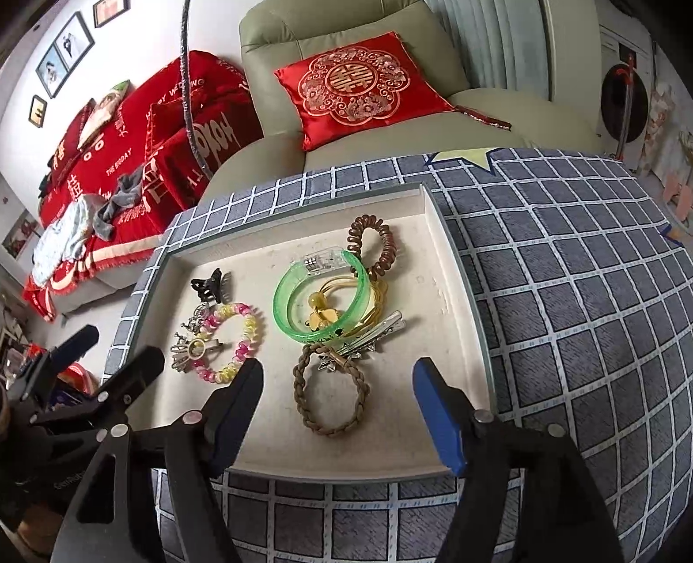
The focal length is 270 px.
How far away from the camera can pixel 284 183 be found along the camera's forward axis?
34.4 centimetres

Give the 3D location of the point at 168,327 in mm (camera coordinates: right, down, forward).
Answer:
(-188, 47, 241)

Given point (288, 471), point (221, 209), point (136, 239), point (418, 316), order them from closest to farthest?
point (288, 471) → point (418, 316) → point (221, 209) → point (136, 239)

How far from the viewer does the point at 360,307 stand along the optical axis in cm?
17.4

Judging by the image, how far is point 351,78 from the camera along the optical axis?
59.0 centimetres

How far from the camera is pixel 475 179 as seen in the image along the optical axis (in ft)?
0.840

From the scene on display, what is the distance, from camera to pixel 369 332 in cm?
17.5

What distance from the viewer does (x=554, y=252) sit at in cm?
18.0

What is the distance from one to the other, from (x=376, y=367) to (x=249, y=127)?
1237 millimetres

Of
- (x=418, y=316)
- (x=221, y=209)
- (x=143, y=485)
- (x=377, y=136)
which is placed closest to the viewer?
(x=143, y=485)

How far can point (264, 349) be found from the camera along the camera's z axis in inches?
7.66

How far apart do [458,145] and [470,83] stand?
0.623 metres

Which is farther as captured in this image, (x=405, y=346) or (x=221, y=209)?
(x=221, y=209)

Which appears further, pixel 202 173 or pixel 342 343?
pixel 202 173

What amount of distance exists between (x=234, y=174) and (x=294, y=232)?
16.32 inches

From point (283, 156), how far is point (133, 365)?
0.622 m

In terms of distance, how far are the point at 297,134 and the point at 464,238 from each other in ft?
2.521

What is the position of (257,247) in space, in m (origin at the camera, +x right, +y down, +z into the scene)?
(-0.092, -0.036, 0.268)

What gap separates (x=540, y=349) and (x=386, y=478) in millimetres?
128

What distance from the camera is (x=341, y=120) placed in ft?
1.994

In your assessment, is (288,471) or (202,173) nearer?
(288,471)

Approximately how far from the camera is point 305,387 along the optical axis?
16.9cm

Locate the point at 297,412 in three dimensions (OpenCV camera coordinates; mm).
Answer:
(-31, 85, 161)
